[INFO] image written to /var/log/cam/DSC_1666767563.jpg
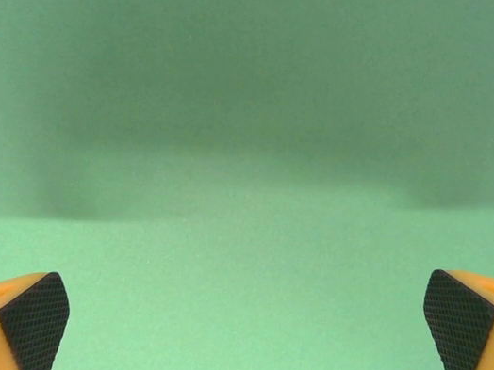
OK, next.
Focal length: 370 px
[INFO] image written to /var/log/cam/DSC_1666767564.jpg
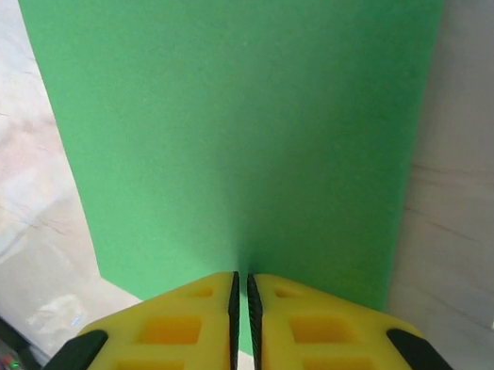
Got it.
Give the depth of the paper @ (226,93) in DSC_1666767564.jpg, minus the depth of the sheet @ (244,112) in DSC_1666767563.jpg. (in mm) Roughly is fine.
-34

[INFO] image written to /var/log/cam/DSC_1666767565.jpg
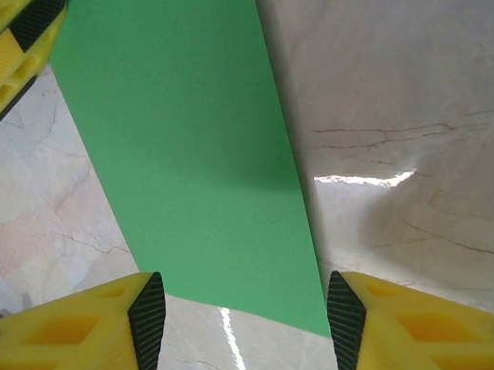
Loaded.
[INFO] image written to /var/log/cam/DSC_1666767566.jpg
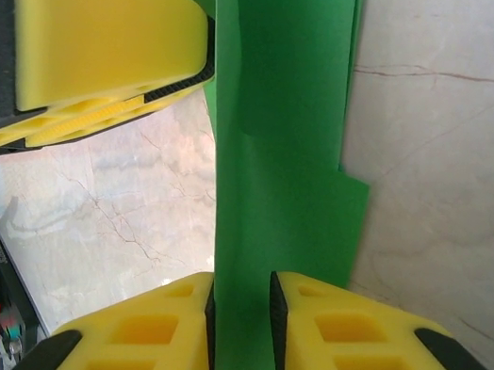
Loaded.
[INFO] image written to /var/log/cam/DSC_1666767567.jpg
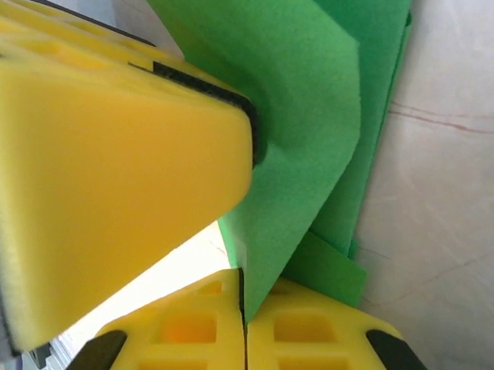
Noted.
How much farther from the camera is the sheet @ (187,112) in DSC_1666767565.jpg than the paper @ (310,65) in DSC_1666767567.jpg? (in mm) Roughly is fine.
58

